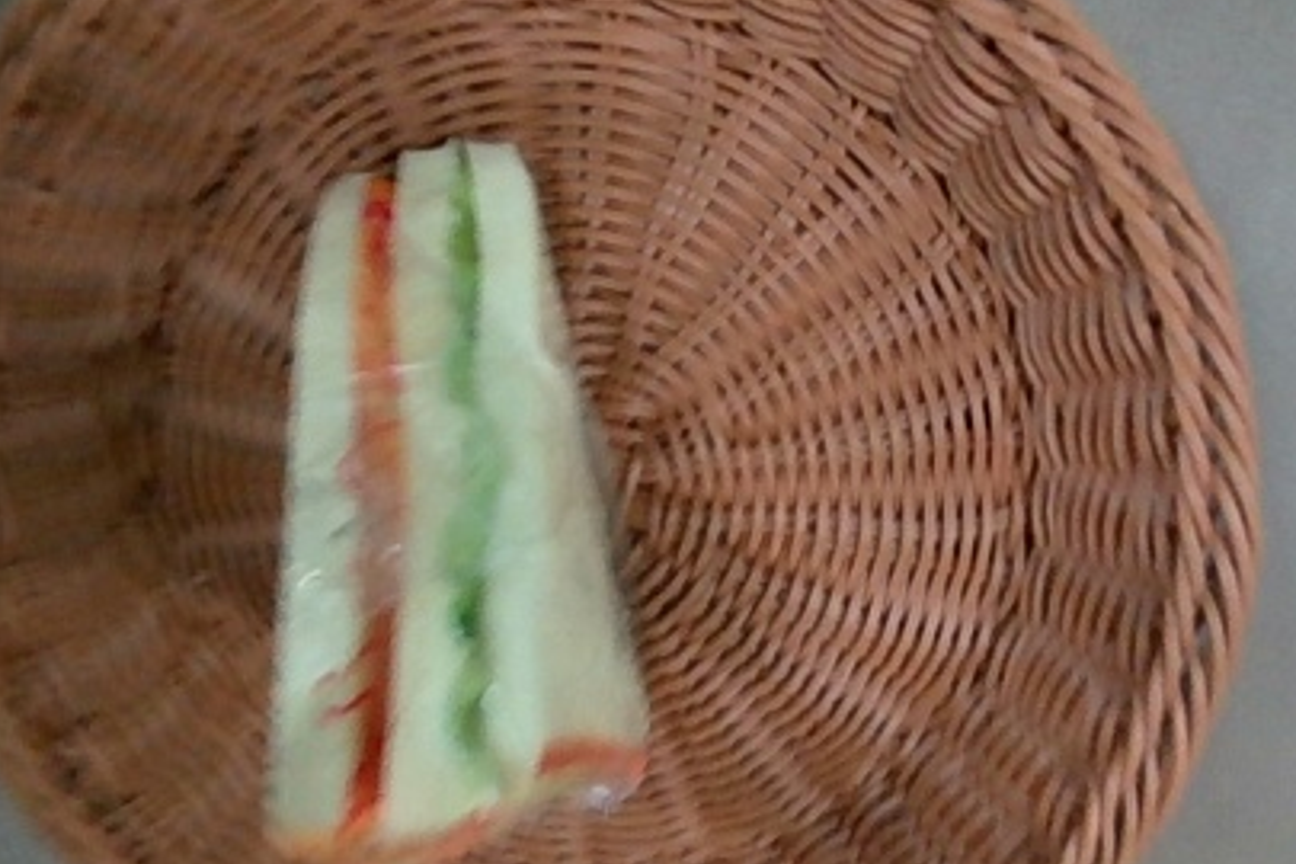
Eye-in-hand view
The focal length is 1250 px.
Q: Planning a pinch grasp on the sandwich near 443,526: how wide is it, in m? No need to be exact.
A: About 0.06 m.
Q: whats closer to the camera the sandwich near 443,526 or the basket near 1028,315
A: The sandwich, it seems.
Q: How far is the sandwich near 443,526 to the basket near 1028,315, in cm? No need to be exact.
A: 14 cm or so.
